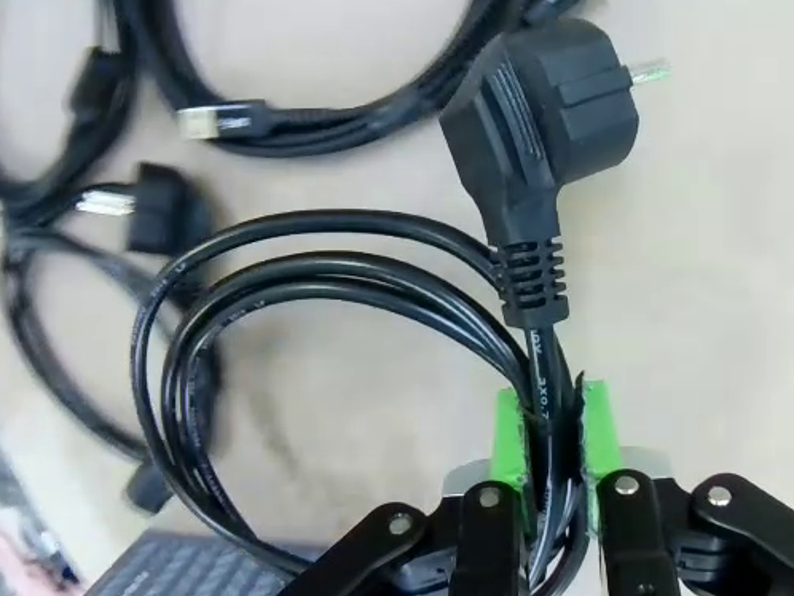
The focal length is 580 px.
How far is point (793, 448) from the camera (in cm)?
23.3
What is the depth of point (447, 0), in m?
0.186
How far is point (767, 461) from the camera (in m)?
0.237
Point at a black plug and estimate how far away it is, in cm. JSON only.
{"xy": [541, 115], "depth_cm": 11.4}
